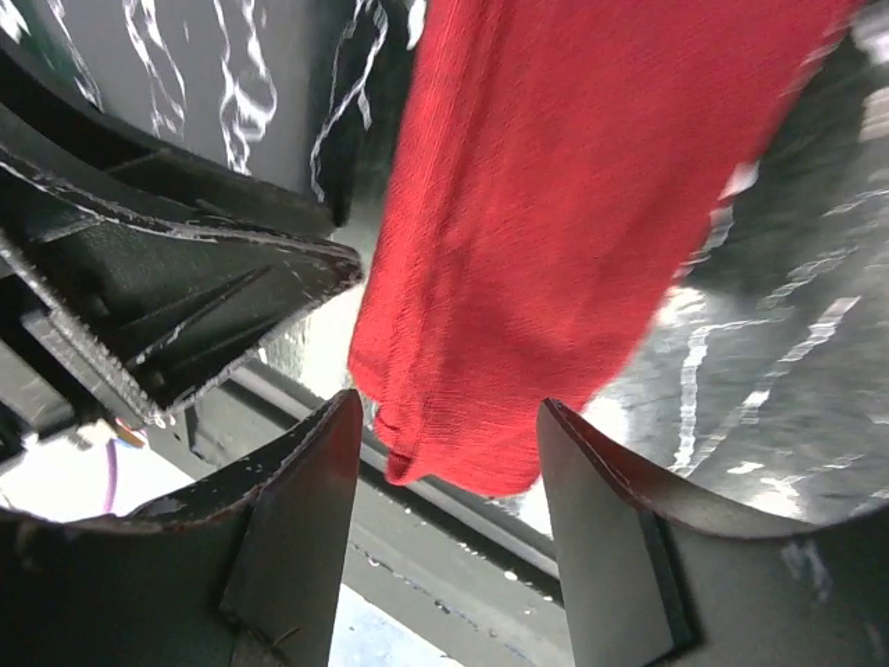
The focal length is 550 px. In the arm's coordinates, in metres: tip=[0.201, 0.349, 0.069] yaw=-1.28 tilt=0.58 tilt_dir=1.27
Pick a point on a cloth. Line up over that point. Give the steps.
Cloth: pixel (575, 138)
Where the gripper would land: (503, 340)
Offset right in the image ≈ 0.015 m
Offset up in the image ≈ 0.064 m
Image right, in the arm's axes = (cos(yaw), sin(yaw)) = (cos(-1.28), sin(-1.28)) = (0.287, -0.958)
Image up, in the arm's axes = (-sin(yaw), cos(yaw)) = (0.958, 0.287)
Move = offset right × image right + offset up × image up = 0.015 × (0.287, -0.958) + 0.064 × (0.958, 0.287) = (0.066, 0.004) m
Target = tip + move = (0.201, 0.349) + (0.066, 0.004) = (0.267, 0.353) m
Length of the move = √(0.066² + 0.004²) = 0.066 m
Lined up before moving (within 0.02 m)? 0.066 ≥ 0.02, so no
